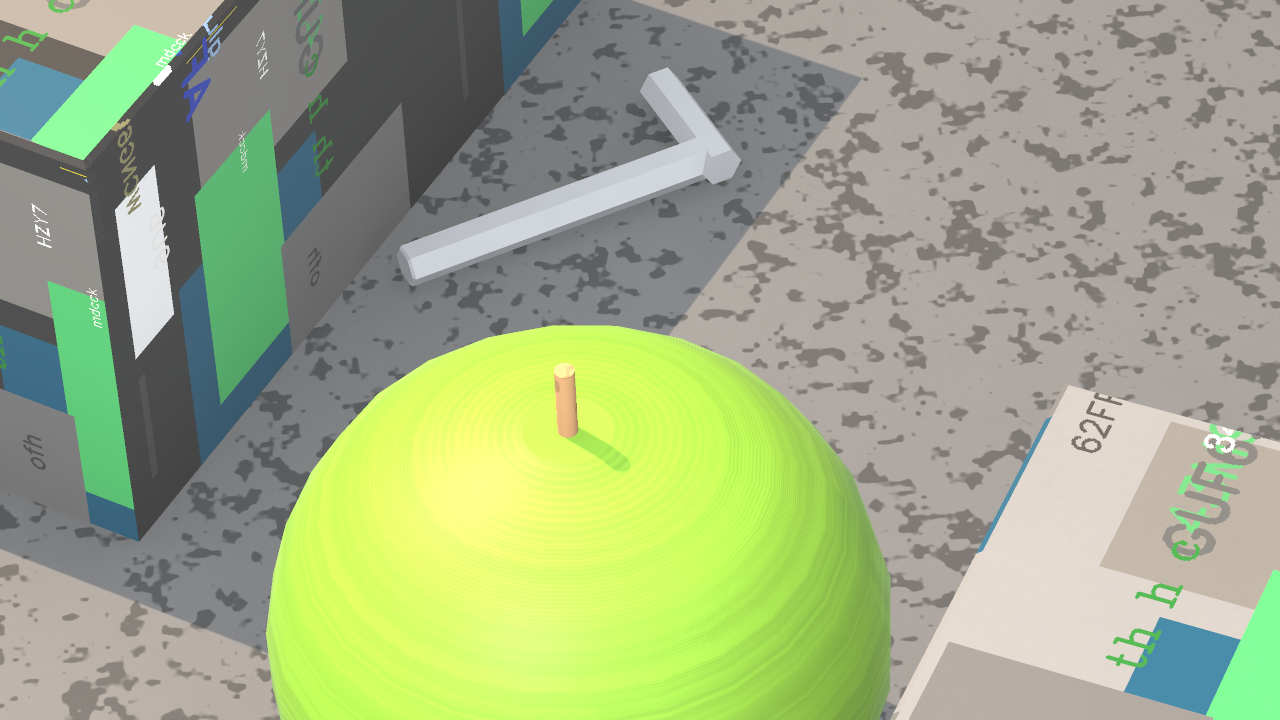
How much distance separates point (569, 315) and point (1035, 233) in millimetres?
68

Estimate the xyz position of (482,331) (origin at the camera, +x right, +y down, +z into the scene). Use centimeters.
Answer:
(-2.2, -0.4, 78.1)

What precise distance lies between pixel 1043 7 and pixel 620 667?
0.20m

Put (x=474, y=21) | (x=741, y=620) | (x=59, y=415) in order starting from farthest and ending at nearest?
1. (x=474, y=21)
2. (x=59, y=415)
3. (x=741, y=620)

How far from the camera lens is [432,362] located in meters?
0.69

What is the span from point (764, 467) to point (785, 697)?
0.03 m

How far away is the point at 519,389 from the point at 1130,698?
106mm

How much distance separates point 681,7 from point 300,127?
91 millimetres

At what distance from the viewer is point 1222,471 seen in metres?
0.62

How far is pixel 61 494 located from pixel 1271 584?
0.683 feet

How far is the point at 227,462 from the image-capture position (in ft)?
2.51

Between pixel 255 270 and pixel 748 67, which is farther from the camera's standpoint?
pixel 748 67

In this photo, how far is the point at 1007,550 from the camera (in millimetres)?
614

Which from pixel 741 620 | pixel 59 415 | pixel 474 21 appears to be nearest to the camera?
pixel 741 620

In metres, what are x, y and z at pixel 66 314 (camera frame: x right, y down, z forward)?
(-0.075, -0.006, 0.727)

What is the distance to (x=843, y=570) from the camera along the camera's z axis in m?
0.67

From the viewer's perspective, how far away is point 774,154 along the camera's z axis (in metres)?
0.81

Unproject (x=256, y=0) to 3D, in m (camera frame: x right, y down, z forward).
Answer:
(-0.051, -0.047, 0.733)

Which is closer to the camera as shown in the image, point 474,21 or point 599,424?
point 599,424

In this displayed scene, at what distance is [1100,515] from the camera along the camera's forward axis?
0.62 m

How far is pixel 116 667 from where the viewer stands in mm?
739

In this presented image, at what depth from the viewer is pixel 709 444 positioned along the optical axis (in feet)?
2.19
